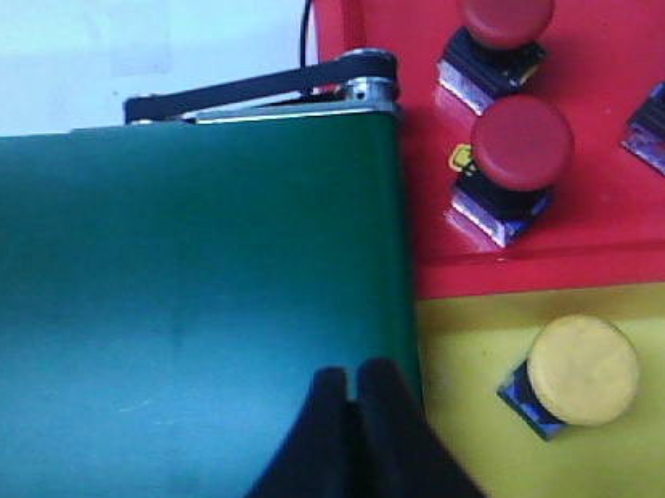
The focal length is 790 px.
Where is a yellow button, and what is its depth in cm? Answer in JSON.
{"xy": [583, 363], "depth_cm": 27.2}
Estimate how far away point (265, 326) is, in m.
0.287
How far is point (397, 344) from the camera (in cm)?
28.5
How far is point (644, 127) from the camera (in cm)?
34.8
